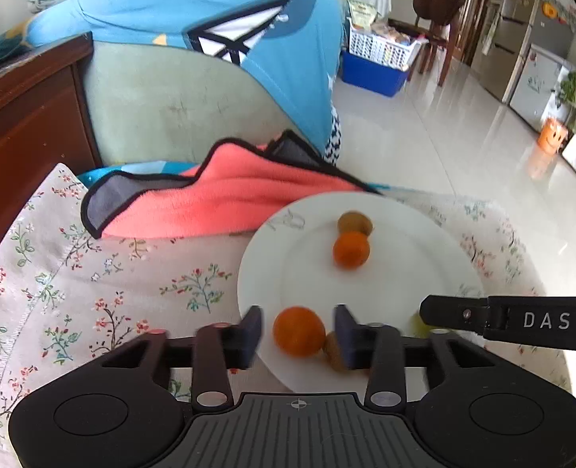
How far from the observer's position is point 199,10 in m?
0.22

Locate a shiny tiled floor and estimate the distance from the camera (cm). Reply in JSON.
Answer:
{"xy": [438, 133], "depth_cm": 126.9}

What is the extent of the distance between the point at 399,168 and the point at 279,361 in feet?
3.14

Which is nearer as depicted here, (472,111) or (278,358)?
(278,358)

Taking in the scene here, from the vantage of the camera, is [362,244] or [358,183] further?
[358,183]

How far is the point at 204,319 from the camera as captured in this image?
205 mm

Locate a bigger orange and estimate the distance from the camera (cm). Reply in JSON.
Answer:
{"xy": [299, 330], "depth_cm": 14.2}

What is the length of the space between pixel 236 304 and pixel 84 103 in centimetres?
32.7

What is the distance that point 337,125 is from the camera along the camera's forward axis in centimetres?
41.0

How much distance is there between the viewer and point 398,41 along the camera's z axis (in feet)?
4.10

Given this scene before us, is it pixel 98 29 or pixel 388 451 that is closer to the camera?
pixel 388 451

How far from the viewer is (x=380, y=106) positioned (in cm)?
138.1

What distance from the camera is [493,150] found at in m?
1.27

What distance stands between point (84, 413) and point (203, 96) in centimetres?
31.6

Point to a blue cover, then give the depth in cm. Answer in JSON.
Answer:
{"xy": [204, 18], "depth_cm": 22.9}

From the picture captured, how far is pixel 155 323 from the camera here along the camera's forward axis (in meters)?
0.20

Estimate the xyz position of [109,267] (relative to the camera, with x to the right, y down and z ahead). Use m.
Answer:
(-0.158, 0.028, 0.228)

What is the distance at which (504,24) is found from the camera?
6.068 feet

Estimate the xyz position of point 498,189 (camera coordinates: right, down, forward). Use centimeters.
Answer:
(87.4, -19.5, 100.6)

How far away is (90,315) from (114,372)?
172 millimetres
